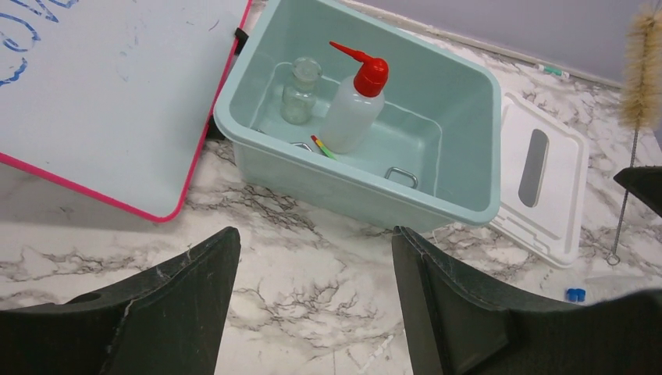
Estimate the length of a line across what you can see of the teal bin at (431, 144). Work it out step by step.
Actual span ≈ 28.7 cm
Edge pixels: (232, 71), (500, 164)
Span in pixels = √((500 − 232)² + (164 − 71)²) = 284 px
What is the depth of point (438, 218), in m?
0.361
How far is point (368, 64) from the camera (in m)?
0.360
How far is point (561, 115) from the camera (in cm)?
66.4
